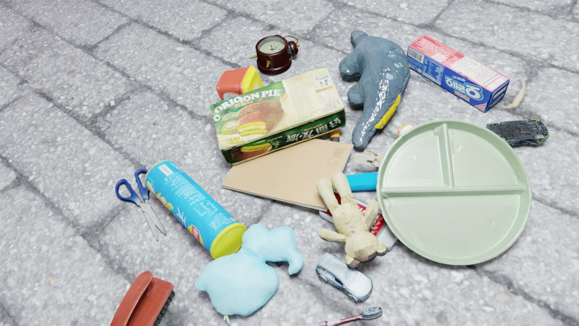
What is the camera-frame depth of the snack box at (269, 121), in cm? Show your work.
Opposite edges: (216, 136), (339, 94)
Physical size across the line of sight ≈ 24.6 cm
Size in the image = sqrt((339 - 216)^2 + (136 - 94)^2) = 130 px
Focal length ≈ 420 px
Distance from the camera = focal length * physical size / size in the image = 420 * 24.6 / 130 = 79.5 cm
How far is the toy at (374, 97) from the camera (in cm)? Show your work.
Opposite edges: (394, 42), (354, 147)
Physical size across the line of sight ≈ 23.1 cm
Size in the image = sqrt((394 - 354)^2 + (147 - 42)^2) = 112 px
Distance from the camera = focal length * physical size / size in the image = 420 * 23.1 / 112 = 86.6 cm
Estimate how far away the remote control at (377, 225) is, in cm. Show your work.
Opposite edges: (319, 210), (392, 247)
Physical size across the line of sight ≈ 13.6 cm
Size in the image = sqrt((392 - 319)^2 + (247 - 210)^2) = 82 px
Distance from the camera = focal length * physical size / size in the image = 420 * 13.6 / 82 = 69.7 cm
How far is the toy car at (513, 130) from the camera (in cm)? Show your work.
Opposite edges: (487, 128), (542, 122)
Physical size across the line of sight ≈ 9.9 cm
Size in the image = sqrt((542 - 487)^2 + (128 - 122)^2) = 55 px
Distance from the camera = focal length * physical size / size in the image = 420 * 9.9 / 55 = 75.6 cm
